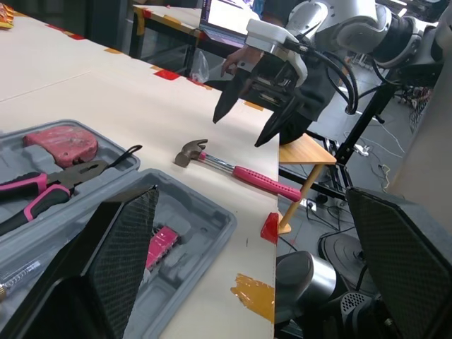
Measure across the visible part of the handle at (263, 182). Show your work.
Actual size: about 10.5 cm
Endpoints: (233, 169), (300, 198)
Apparent size = sqrt((300 - 233)^2 + (198 - 169)^2) = 73 px
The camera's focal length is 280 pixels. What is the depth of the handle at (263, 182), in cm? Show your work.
Depth = focal length * actual size / apparent size = 280 * 10.5 / 73 = 40.3 cm
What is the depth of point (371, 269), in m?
0.084
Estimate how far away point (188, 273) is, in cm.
22.9
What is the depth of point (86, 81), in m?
0.480
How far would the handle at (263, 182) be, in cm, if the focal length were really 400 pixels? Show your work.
Depth = focal length * actual size / apparent size = 400 * 10.5 / 73 = 57.5 cm
